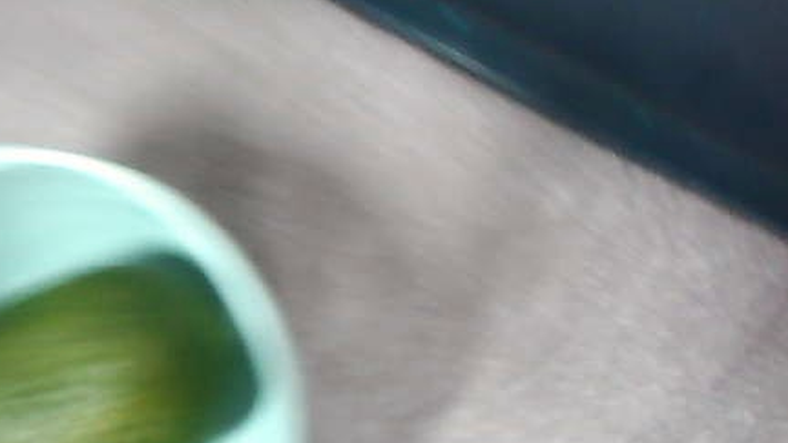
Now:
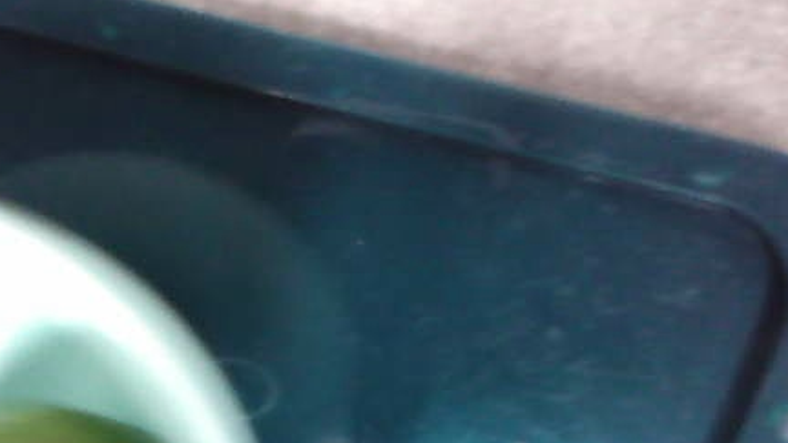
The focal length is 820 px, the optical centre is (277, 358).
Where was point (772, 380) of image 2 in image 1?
out of view
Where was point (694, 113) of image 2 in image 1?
out of view
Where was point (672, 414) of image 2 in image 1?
out of view
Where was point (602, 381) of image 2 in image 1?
out of view
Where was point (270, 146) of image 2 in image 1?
out of view
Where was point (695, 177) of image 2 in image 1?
out of view
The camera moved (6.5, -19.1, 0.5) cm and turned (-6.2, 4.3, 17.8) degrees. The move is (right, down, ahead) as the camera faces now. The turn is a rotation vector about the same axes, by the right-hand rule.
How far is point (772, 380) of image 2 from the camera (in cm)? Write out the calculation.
Match in image 1: out of view, so can't triangulate
Estimated depth ≈ 13.5 cm
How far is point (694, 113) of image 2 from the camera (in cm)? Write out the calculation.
Match in image 1: out of view, so can't triangulate
Estimated depth ≈ 13.2 cm
